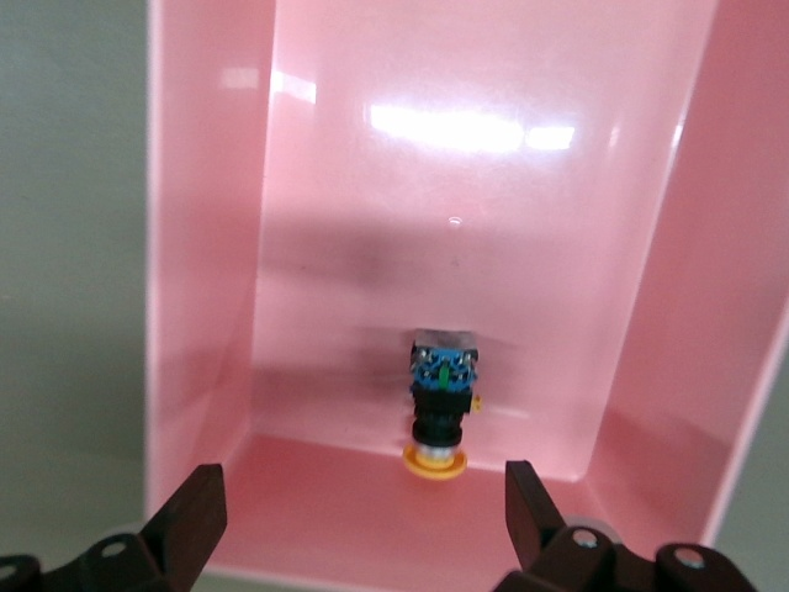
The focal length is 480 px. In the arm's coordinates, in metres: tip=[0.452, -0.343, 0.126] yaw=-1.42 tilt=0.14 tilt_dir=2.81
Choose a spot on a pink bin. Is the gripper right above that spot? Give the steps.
Pink bin: at (549, 178)
Spot straight below the gripper: (391, 344)
Gap right in the picture ≈ 0.088 m
Gap up in the picture ≈ 0.098 m
Picture right, in the arm's axes = (cos(yaw), sin(yaw)) = (cos(-1.42), sin(-1.42)) = (0.150, -0.989)
Picture up, in the arm's axes = (-sin(yaw), cos(yaw)) = (0.989, 0.150)
Move = gap right × picture right + gap up × picture up = 0.088 × (0.150, -0.989) + 0.098 × (0.989, 0.150) = (0.110, -0.072) m
New position = tip + move = (0.452, -0.343) + (0.110, -0.072) = (0.562, -0.415) m
Length of the move = √(0.110² + (-0.072)²) = 0.131 m
Lined up (within 0.02 m)? 0.131 ≥ 0.02, so no
